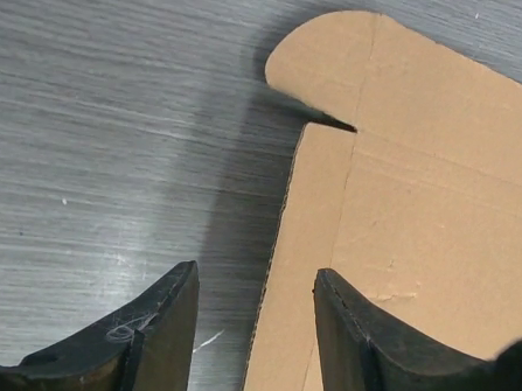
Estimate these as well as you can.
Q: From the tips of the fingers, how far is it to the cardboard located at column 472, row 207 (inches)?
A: 7.4
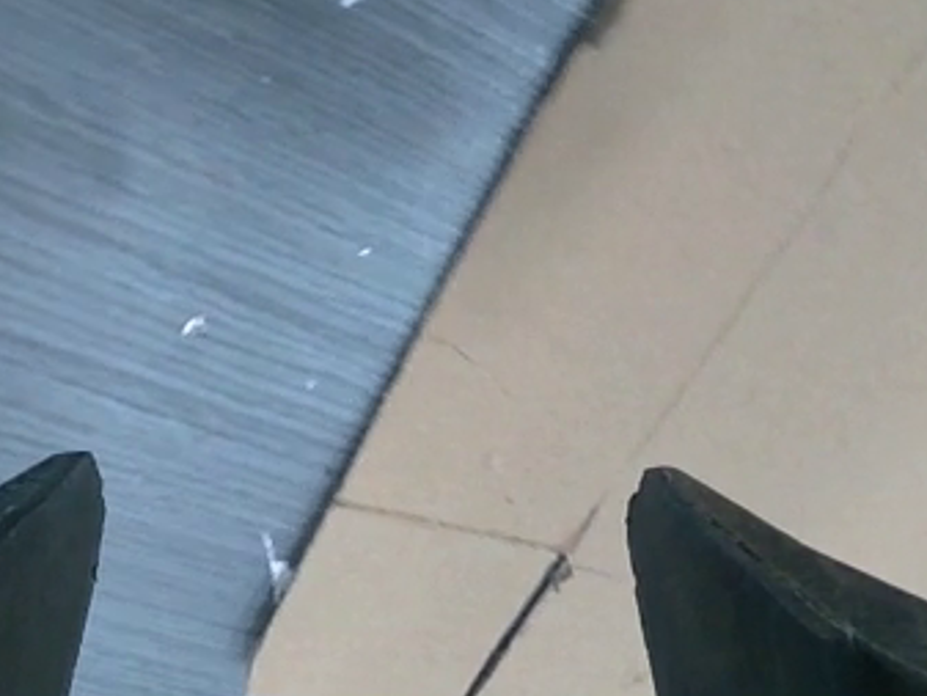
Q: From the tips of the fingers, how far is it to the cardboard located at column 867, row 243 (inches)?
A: 4.8
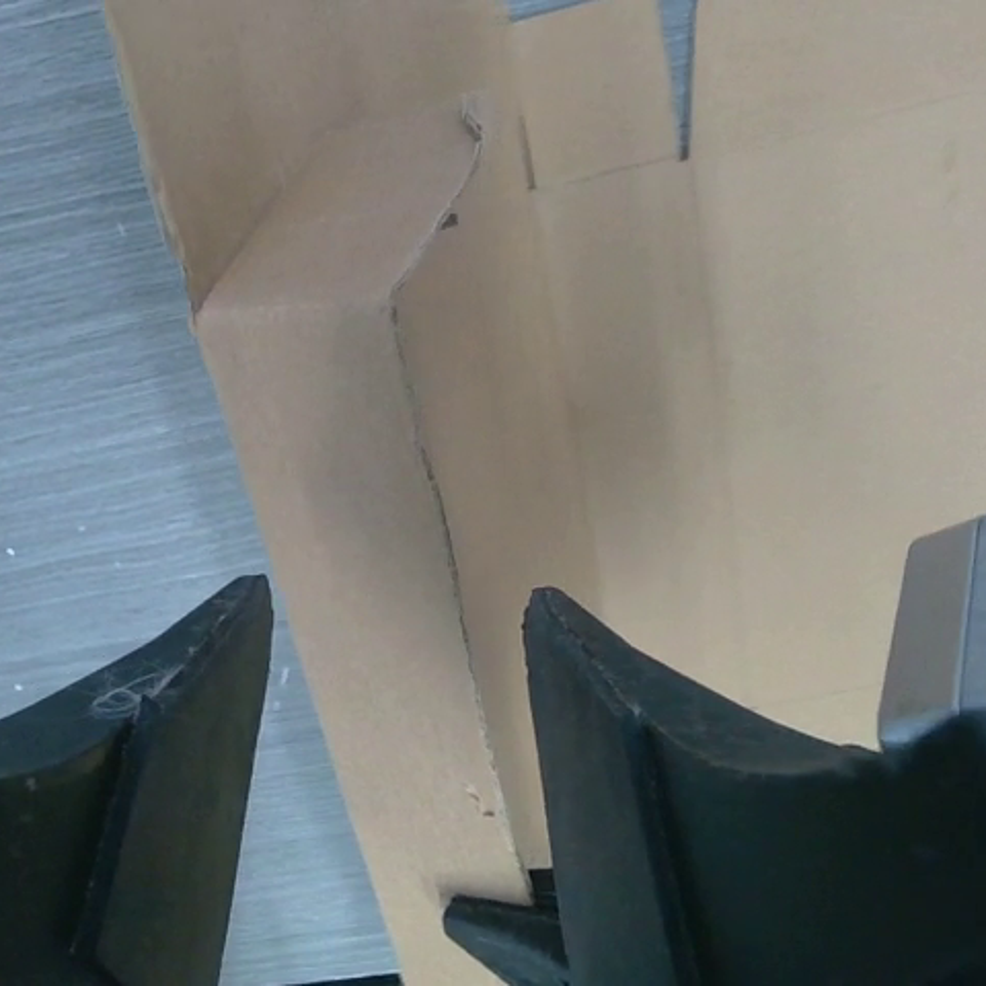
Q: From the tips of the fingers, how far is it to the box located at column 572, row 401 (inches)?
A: 8.7
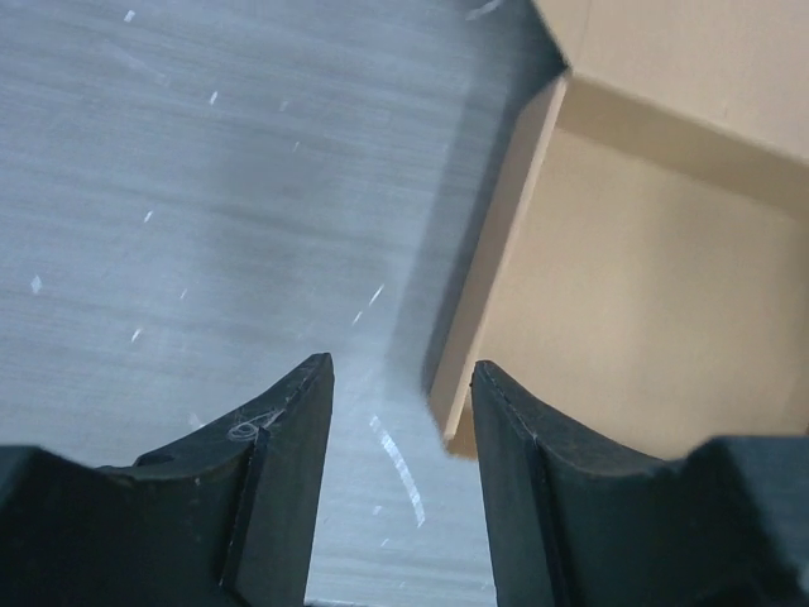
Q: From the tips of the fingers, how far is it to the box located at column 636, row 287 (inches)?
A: 8.8
